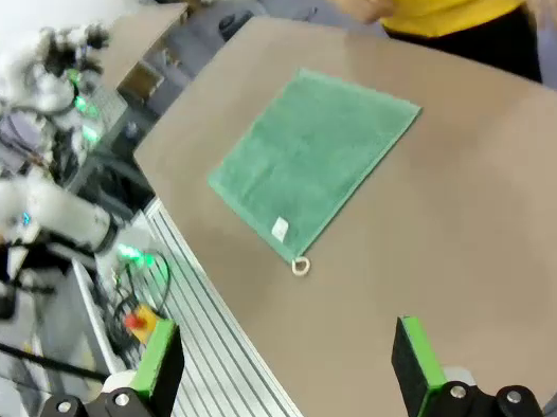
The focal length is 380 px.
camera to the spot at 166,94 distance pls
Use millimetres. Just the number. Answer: 4214
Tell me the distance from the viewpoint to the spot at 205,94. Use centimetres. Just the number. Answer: 105.7
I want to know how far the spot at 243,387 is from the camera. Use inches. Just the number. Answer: 27.4
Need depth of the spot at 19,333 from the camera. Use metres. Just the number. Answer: 2.555
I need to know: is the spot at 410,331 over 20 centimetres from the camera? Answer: no
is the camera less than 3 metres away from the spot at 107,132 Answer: yes
